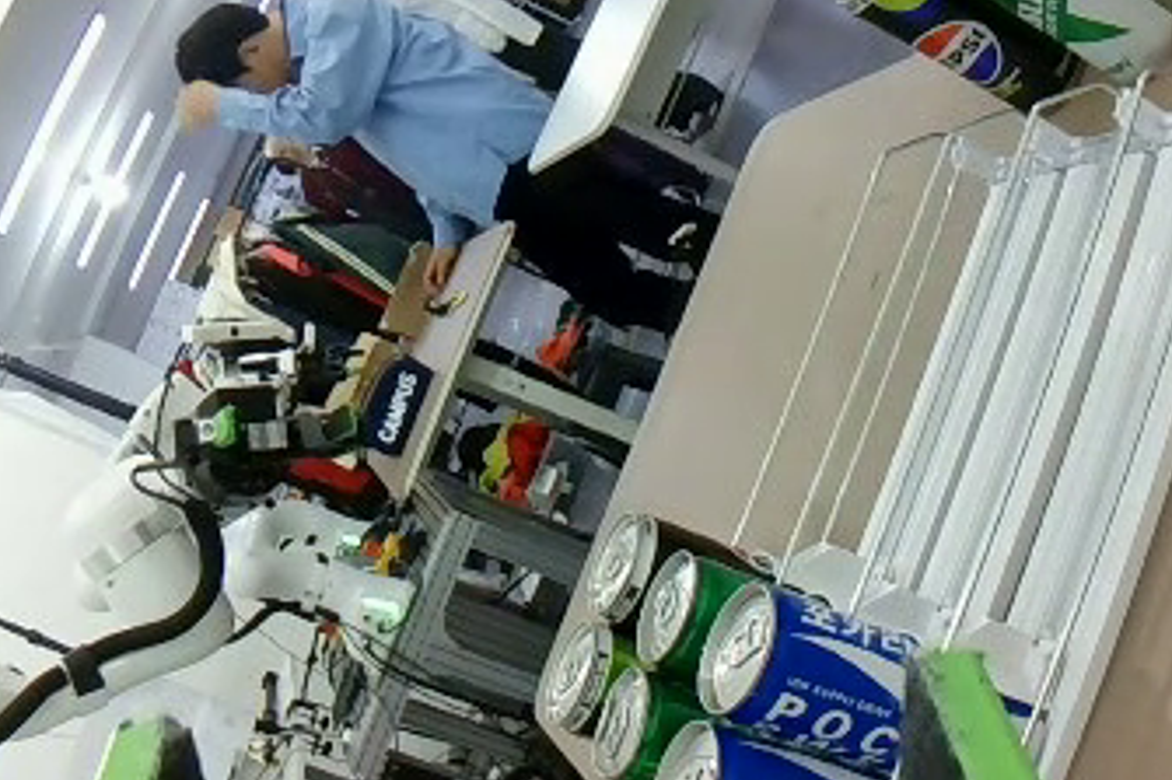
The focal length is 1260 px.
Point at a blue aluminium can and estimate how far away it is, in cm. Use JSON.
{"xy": [799, 673], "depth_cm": 44.1}
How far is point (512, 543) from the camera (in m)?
2.732
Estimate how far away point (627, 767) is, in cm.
51.2
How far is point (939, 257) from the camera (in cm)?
75.2
